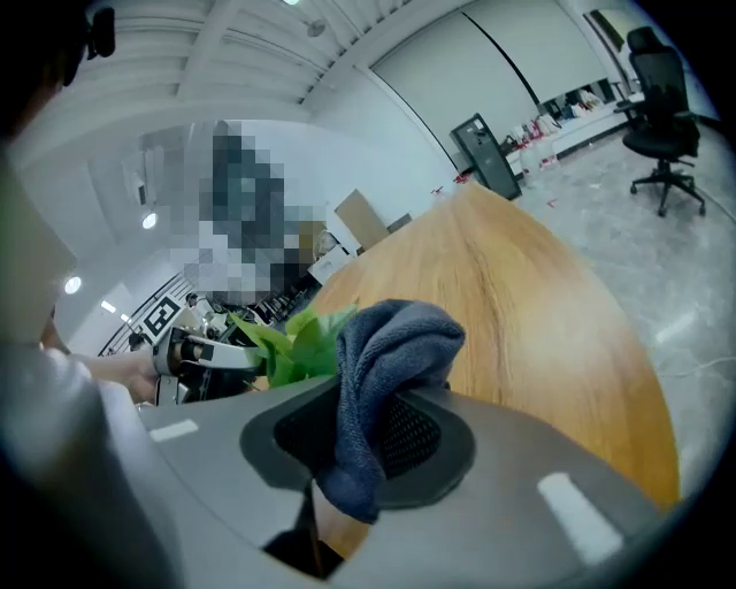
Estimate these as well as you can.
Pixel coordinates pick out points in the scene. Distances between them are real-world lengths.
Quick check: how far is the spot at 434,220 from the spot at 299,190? Around 365.2 cm.
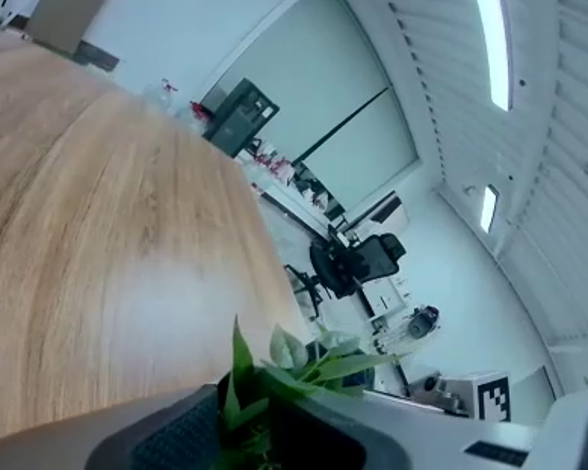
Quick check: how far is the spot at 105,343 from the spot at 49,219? Around 16.4 cm.
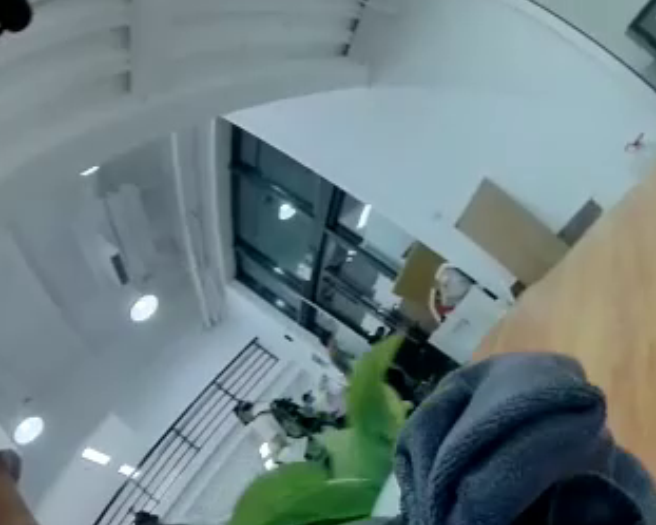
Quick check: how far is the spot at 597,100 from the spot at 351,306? Around 484.5 cm.
